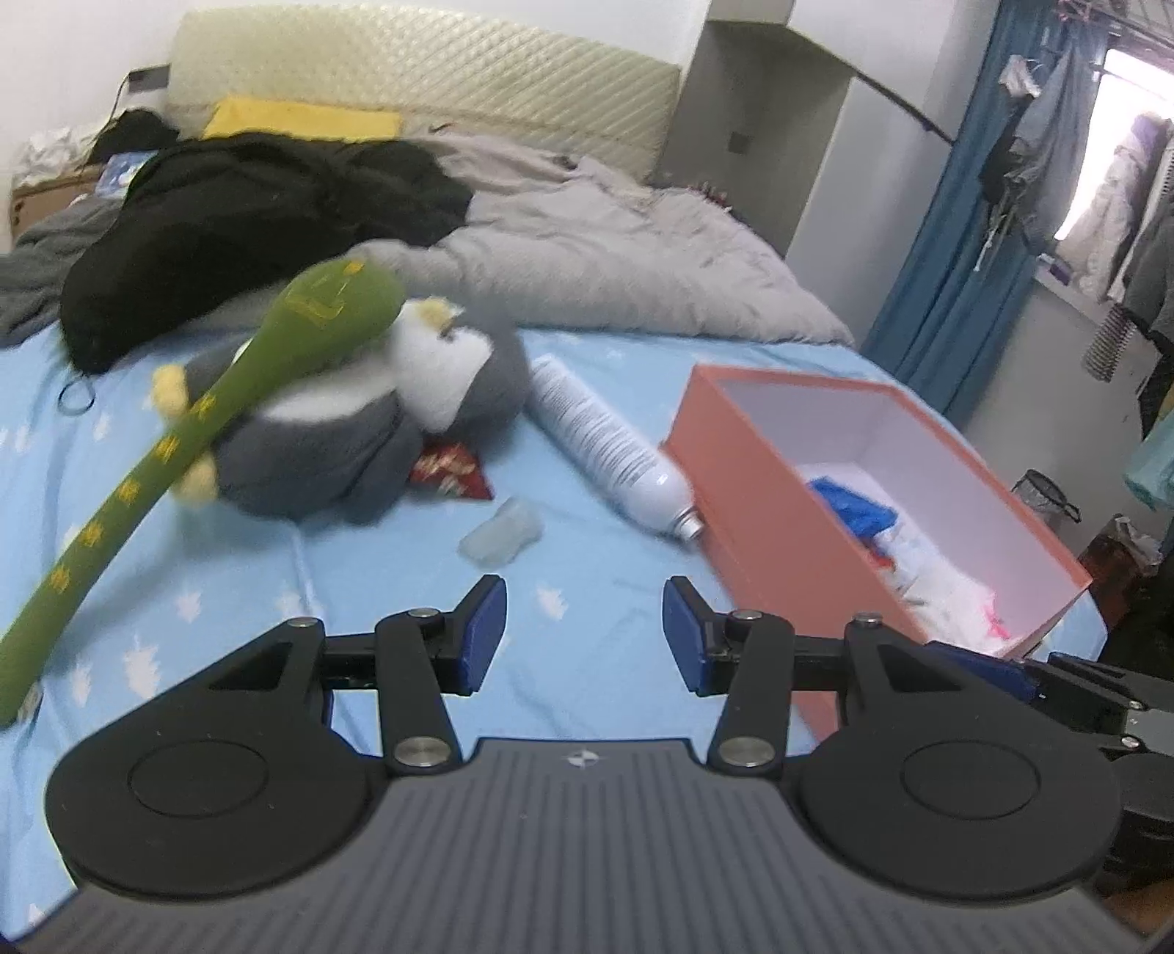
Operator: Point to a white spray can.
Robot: [610, 448]
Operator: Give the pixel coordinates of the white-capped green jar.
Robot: I can't answer that: there isn't a white-capped green jar in the photo.
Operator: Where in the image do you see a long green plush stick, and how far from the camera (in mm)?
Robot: [183, 433], 273 millimeters
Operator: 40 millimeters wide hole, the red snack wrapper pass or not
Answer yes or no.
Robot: no
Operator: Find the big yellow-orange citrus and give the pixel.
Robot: I don't see the big yellow-orange citrus anywhere in the frame.
